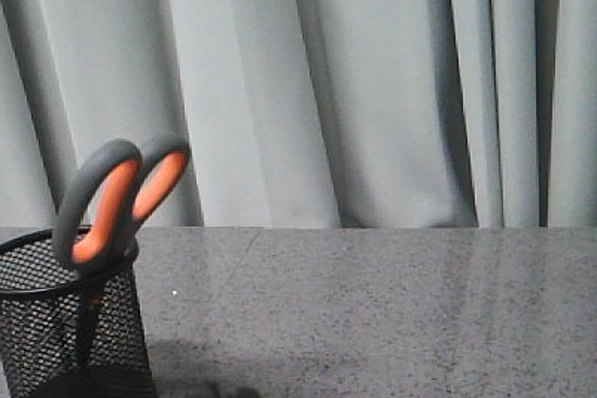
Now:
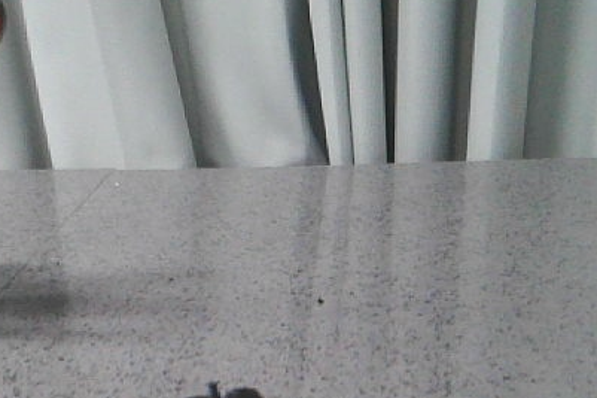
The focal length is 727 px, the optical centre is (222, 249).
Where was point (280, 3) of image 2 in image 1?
[429, 68]
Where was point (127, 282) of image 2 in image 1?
[284, 367]
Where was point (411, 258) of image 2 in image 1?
[570, 354]
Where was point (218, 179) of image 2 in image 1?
[364, 243]
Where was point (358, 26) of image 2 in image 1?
[510, 89]
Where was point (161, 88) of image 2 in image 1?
[308, 152]
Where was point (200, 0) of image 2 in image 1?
[347, 66]
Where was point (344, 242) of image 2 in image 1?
[497, 328]
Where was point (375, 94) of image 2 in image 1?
[527, 155]
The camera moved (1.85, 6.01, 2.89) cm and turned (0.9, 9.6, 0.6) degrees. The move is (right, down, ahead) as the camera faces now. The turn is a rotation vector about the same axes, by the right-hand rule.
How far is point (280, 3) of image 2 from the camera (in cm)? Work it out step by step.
In image 1: (429, 68)
Lens distortion: small
With the camera's turn undone = (429, 68) rotated by (-0.9, -9.6, -0.6) degrees = (300, 84)
Disparity in y = 84 − 3 = 81 px
Pixels from centre = 84 − 249 = -165 px
Depth = (focal length × move down − pixels from centre × move ahead) / disparity = (727 × 6.01 − (-165) × 2.89) / 81 = (4369.27 − (-476.85)) / 81 = 4846.12 / 81 = 59.8 cm
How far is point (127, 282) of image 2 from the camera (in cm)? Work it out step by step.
In image 1: (284, 367)
Lens distortion: small
With the camera's turn undone = (284, 367) rotated by (-0.9, -9.6, -0.6) degrees = (163, 379)
Disparity in y = 379 − 282 = 97 px
Pixels from centre = 379 − 249 = 130 px
Depth = (focal length × move down − pixels from centre × move ahead) / disparity = (727 × 6.01 − 130 × 2.89) / 97 = (4369.27 − 375.7) / 97 = 3993.57 / 97 = 41.2 cm
